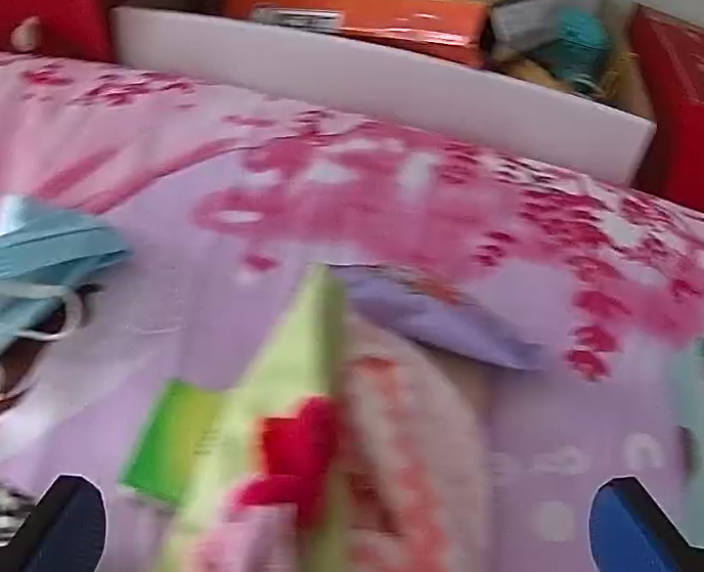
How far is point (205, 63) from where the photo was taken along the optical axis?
445 millimetres

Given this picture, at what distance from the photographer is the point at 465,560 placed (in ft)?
0.603

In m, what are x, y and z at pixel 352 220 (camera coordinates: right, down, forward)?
(0.000, -0.035, 0.339)

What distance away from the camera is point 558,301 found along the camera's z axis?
319mm

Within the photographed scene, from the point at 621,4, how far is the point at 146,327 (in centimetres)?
63.6

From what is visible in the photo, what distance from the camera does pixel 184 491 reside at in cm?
20.0

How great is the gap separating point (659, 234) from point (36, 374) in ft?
1.199

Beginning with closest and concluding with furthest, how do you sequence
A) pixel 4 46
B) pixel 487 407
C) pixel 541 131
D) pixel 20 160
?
pixel 487 407, pixel 20 160, pixel 541 131, pixel 4 46

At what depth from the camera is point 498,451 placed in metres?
0.255

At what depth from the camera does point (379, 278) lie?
25.9 cm

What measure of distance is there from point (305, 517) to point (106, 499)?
0.098 meters

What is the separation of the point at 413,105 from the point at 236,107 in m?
0.123

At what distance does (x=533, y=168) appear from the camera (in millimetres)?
407

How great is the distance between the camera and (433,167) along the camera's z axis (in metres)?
0.386

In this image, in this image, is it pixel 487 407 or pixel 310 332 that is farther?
pixel 487 407

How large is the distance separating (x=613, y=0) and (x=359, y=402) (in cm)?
62.5

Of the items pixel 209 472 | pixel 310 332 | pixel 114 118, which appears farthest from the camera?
pixel 114 118

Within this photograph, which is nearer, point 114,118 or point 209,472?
point 209,472

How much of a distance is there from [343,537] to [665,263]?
28.6 centimetres

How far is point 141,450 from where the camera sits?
8.16 inches

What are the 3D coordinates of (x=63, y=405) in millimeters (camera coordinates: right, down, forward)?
(-119, 49, 238)

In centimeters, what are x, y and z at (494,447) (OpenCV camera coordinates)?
(6.0, 6.8, 25.5)

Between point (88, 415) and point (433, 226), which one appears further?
point (433, 226)
